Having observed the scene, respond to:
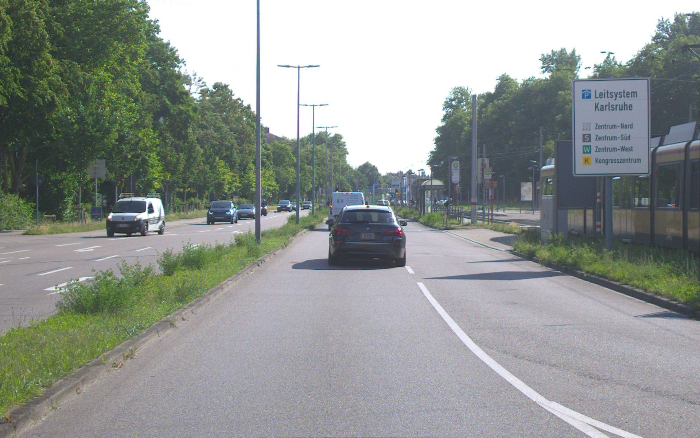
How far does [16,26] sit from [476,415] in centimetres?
4533

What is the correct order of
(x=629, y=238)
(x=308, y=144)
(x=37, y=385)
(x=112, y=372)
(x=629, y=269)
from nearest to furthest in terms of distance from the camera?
(x=37, y=385) → (x=112, y=372) → (x=629, y=269) → (x=629, y=238) → (x=308, y=144)

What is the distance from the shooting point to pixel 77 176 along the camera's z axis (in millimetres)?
77963

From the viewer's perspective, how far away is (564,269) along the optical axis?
28.6 meters

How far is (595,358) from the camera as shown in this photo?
12466 millimetres

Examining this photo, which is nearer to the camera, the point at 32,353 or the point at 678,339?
the point at 32,353

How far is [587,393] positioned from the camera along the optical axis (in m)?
10.1

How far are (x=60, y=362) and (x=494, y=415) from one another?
3775 millimetres

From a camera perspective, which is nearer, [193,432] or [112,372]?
[193,432]

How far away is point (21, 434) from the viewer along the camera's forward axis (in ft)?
26.0

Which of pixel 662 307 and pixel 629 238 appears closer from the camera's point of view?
pixel 662 307

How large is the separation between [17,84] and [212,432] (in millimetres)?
52345

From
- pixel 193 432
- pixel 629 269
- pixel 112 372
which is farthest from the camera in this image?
pixel 629 269

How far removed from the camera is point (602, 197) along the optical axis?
36.6 m

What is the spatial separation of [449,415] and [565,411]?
0.90 meters

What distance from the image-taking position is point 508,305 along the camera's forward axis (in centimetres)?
1920

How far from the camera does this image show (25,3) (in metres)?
60.7

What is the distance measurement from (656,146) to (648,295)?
34.5 ft

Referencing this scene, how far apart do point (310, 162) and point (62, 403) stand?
58670mm

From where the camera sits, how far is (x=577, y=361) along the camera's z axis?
12.2 m

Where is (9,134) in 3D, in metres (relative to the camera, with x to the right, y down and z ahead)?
(-18.18, -4.26, 67.13)

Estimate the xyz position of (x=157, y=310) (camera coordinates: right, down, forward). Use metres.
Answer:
(-2.34, 1.17, 15.36)

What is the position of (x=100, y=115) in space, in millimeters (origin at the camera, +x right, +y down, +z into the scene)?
(-12852, -5129, 64970)
